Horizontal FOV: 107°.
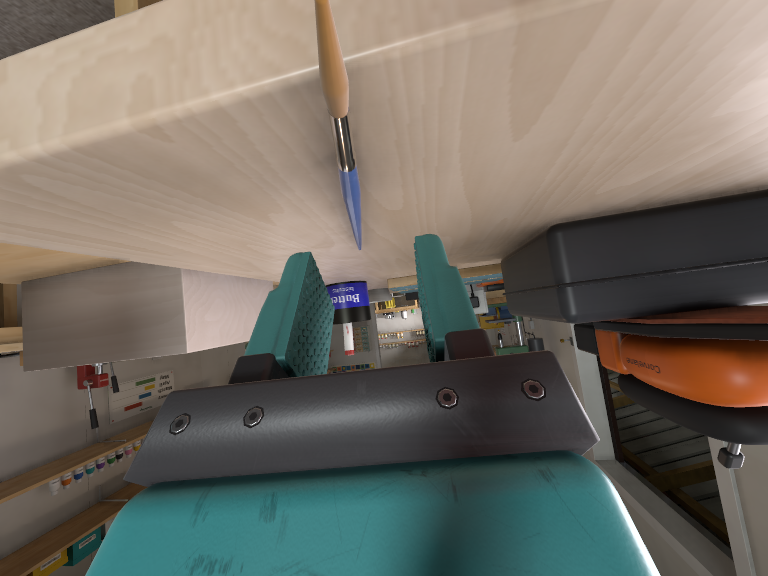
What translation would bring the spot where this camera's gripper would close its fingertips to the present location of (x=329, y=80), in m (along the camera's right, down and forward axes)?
(-0.006, -0.043, -0.065)

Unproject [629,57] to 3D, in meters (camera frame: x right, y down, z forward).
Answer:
(0.072, -0.067, 0.083)

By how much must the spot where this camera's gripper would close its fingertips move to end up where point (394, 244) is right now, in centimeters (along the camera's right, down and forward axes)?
(1.7, -3.8, 15.1)

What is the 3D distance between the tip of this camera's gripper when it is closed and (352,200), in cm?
3.8

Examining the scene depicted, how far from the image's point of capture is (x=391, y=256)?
34.4cm

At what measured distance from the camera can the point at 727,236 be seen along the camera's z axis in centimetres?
24.6

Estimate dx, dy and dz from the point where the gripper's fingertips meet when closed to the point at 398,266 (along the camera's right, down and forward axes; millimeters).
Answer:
(29, -27, 302)

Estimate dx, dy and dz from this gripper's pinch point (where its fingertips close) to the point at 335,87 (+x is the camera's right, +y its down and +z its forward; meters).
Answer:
(-0.005, -0.043, -0.063)

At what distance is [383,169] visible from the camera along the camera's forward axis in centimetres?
13.0

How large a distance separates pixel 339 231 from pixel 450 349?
0.530ft

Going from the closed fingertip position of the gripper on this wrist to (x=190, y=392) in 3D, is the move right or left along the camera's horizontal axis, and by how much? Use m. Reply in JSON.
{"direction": "left", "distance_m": 0.042}

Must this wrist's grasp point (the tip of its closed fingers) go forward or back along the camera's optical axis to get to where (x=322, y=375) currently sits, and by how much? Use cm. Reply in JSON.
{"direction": "back", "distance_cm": 6.2}

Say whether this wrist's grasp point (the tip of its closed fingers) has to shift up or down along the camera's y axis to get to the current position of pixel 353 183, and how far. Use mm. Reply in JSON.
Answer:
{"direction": "up", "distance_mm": 39}

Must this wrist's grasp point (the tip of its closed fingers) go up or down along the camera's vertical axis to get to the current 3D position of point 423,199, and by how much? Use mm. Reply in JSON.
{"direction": "up", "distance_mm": 48}

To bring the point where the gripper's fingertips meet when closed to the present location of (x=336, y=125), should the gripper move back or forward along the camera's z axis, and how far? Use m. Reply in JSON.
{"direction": "back", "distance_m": 0.048}

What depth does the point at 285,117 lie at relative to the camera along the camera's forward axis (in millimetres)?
89

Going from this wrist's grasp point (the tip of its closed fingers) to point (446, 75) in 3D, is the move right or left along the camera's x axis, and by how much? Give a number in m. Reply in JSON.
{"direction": "right", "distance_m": 0.024}

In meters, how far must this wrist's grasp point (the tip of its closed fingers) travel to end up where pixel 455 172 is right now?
0.068

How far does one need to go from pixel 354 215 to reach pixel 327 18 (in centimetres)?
10.8
